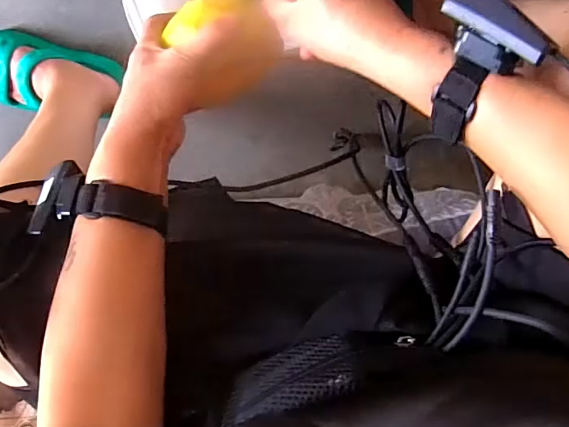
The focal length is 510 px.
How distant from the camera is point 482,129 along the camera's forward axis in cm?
28.5

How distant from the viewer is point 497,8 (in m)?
0.26

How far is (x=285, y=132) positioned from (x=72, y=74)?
0.34 m

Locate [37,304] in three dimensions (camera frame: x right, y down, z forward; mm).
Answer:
(-181, 62, 336)

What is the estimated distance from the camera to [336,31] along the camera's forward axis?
326mm

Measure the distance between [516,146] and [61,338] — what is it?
31.0 cm

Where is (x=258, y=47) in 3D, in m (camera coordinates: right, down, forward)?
(-0.019, -0.141, 0.411)

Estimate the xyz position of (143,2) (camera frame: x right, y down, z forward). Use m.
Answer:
(-0.145, -0.233, 0.498)

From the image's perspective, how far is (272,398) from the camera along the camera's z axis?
278 mm

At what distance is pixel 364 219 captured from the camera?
527 millimetres

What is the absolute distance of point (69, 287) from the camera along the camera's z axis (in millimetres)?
320

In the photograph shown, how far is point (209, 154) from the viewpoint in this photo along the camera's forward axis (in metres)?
0.83

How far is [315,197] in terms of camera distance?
22.23 inches

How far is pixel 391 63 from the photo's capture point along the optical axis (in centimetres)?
30.9
